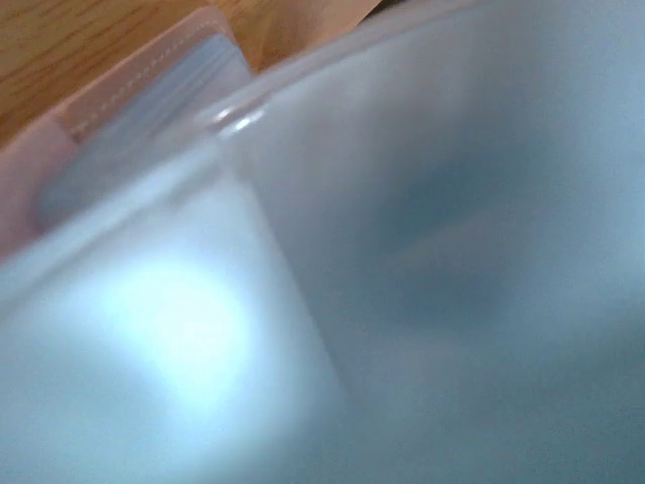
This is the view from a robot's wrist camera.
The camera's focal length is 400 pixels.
* **the surface at column 91, row 64 to the surface at column 28, row 122 dist (mm):** 15
* **the surface at column 65, row 91 camera distance (mm):** 67
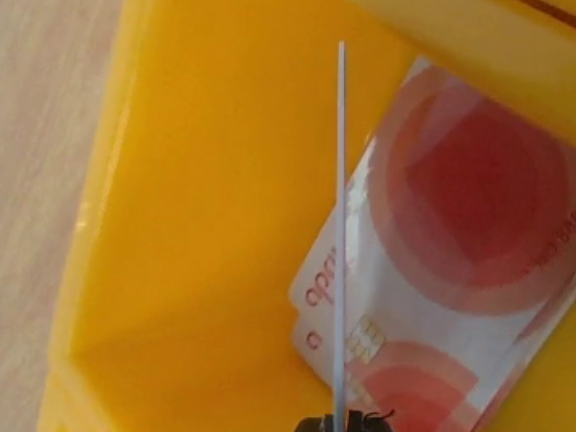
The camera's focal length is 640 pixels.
* **the surface at column 373, row 224 to the surface at column 64, row 114 dist (mm):** 217
* **the surface at column 262, row 418 camera distance (mm):** 153
